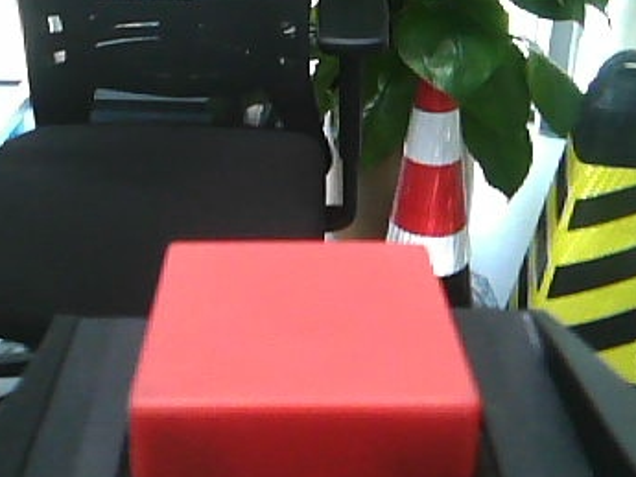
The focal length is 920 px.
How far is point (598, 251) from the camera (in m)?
1.336
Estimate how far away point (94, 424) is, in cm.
9.1
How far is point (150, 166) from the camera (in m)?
1.313
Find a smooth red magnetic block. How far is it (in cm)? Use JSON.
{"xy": [308, 409], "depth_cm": 7.8}
